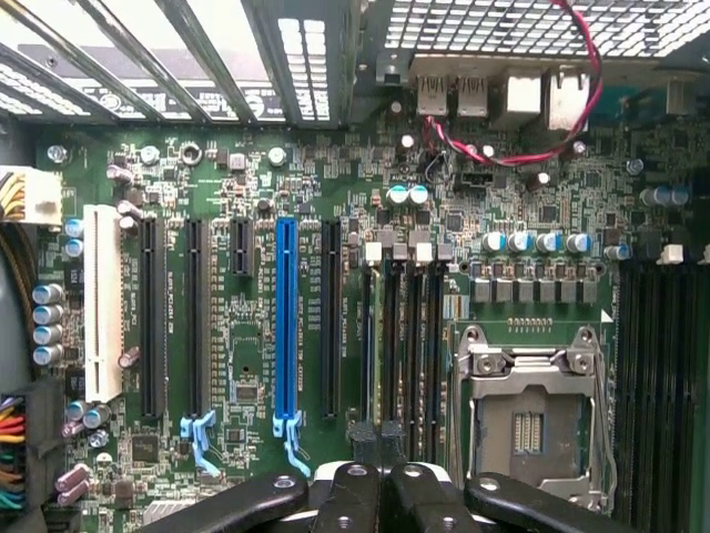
the processor socket located at column 531, row 416 camera depth: 209 mm
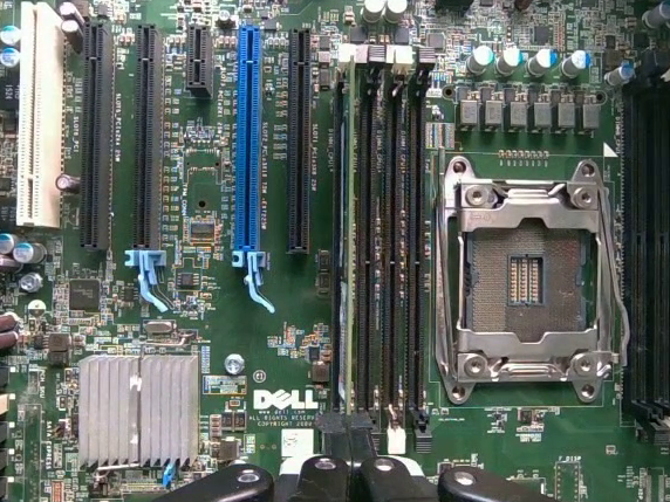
the point at column 213, row 411 camera depth: 187 mm
